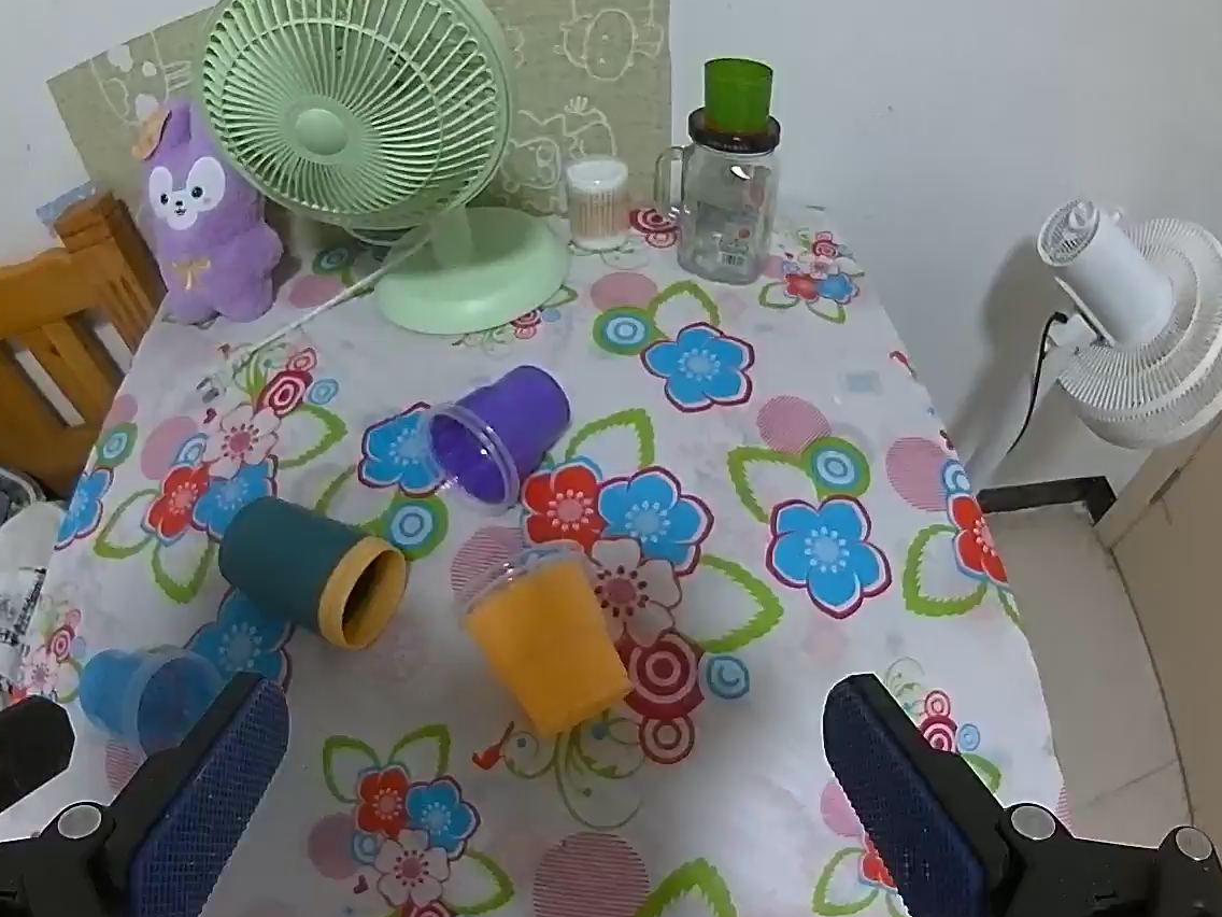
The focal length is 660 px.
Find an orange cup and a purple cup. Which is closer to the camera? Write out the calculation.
Orange cup: at (538, 623), depth ~ 31.4 cm
Purple cup: at (496, 434), depth ~ 37.4 cm
Compare the depths: 31.4 < 37.4
Closer: orange cup
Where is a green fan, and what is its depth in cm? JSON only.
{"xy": [353, 70], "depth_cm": 29.9}
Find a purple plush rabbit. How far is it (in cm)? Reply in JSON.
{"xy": [215, 250], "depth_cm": 51.6}
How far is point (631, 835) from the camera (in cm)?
30.3
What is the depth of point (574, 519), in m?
0.416
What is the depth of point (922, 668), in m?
0.333
